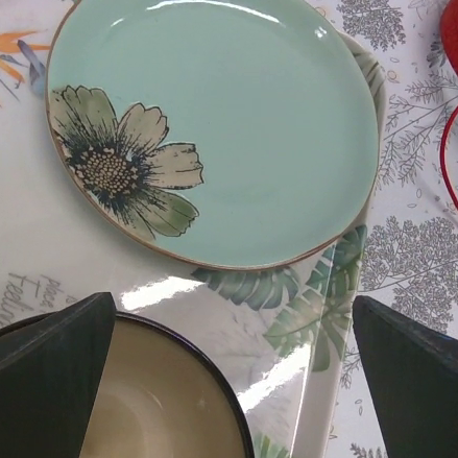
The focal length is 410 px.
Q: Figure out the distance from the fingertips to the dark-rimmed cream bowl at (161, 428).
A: Right now, the dark-rimmed cream bowl at (161, 428) is 8.7 cm from the gripper tips.
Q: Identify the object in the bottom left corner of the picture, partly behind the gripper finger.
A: It looks like a beige bowl with a dark rim.
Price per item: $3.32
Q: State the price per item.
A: $3.32
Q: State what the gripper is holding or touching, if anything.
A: The gripper does not appear to be holding anything.
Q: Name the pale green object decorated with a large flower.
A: An oval plate
